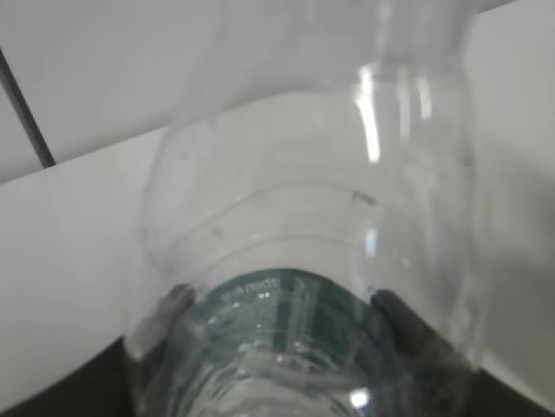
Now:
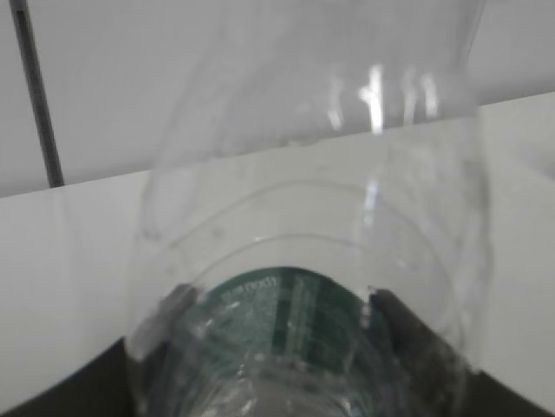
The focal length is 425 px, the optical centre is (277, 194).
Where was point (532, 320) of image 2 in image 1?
[467, 264]
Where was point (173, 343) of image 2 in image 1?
on the gripper
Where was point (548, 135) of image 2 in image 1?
[516, 61]
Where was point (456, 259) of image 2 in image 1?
[412, 211]
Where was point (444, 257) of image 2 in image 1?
[402, 211]
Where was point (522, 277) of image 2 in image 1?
[465, 225]
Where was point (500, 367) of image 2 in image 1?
[436, 308]
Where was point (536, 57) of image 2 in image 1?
out of view
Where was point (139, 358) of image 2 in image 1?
on the gripper
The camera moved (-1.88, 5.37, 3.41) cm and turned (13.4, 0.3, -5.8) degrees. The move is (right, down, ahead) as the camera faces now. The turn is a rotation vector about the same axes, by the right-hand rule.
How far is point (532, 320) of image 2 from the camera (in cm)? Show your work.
Same point in image 1: (467, 264)
Lens distortion: small
With the camera's turn undone = (467, 264) rotated by (-13.4, -0.3, 5.8) degrees = (465, 393)
Parallax in y = 393 - 320 = 73 px
Pixels from centre = 393 - 194 = 199 px
Depth = (focal length · move down - pixels from centre · move ahead) / parallax = (425 · 5.37 - 199 · 3.41) / 73 = (2282.25 - 678.59) / 73 = 1603.66 / 73 = 22.0 cm
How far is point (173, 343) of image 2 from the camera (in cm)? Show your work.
Same point in image 1: it moves with the camera, so can't triangulate
Estimated depth ≈ 9.3 cm
